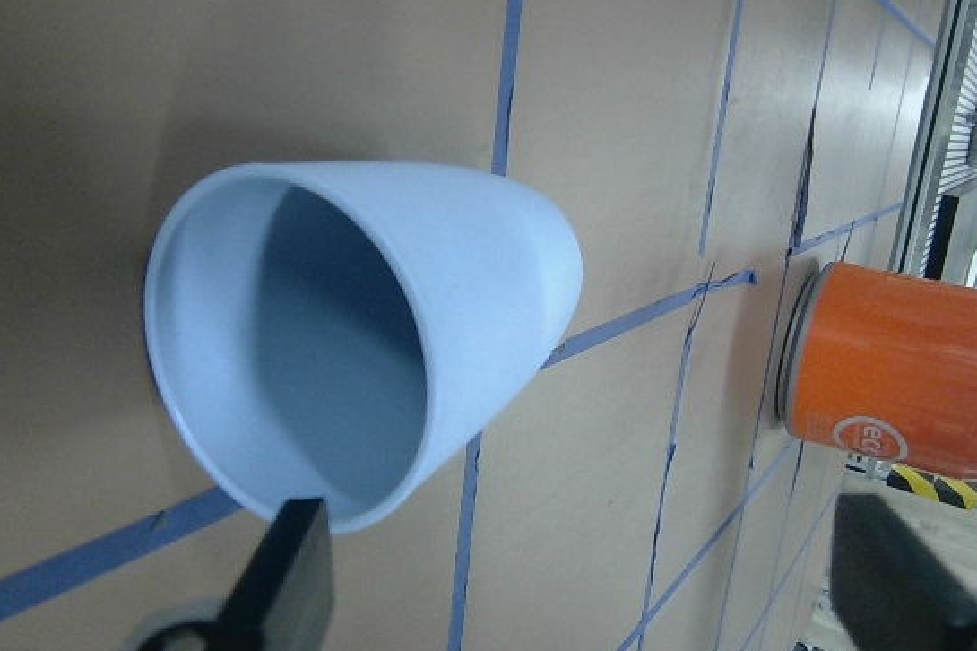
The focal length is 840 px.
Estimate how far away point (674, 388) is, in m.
0.534
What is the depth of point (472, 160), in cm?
28.9
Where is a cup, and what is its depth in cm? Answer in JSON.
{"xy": [348, 314], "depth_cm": 23.8}
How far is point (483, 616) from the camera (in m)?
0.371
